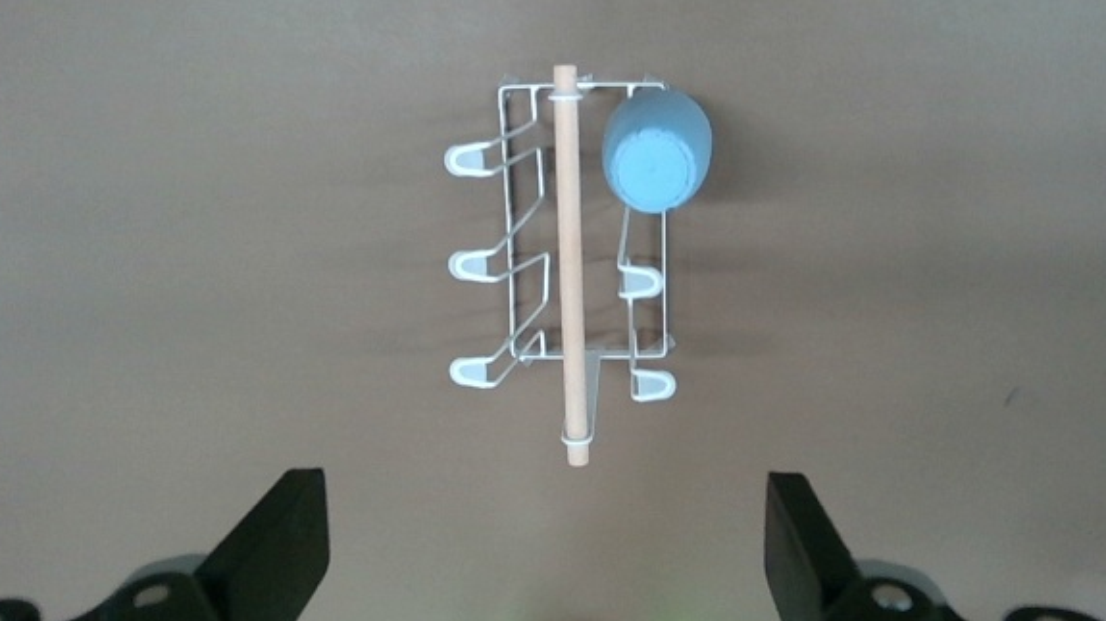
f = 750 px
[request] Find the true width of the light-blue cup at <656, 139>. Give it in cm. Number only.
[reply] 6.8
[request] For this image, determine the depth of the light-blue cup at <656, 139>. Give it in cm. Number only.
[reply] 44.2
